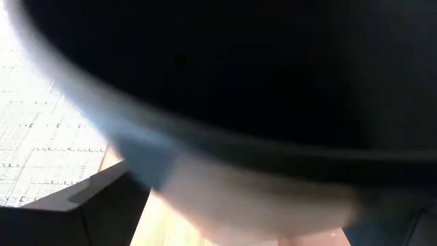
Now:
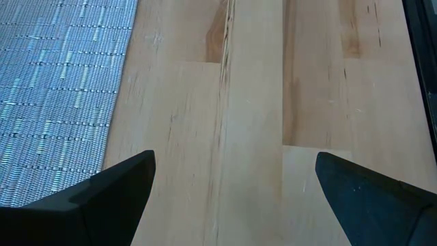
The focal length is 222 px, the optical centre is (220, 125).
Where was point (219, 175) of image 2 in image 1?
out of view
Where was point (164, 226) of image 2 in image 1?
out of view
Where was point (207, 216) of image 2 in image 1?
out of view
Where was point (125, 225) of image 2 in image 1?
on the gripper
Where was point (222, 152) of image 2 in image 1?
out of view
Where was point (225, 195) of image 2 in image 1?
out of view
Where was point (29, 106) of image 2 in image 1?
out of view
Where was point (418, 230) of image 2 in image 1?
on the gripper
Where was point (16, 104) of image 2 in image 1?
out of view
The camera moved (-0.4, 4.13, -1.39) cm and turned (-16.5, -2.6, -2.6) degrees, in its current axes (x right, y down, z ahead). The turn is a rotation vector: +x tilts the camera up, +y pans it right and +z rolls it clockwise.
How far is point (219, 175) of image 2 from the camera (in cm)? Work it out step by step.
Match in image 1: out of view, so can't triangulate
Depth ≈ 13.8 cm
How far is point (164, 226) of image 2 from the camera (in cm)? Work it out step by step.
Match in image 1: out of view, so can't triangulate
Depth ≈ 13.0 cm
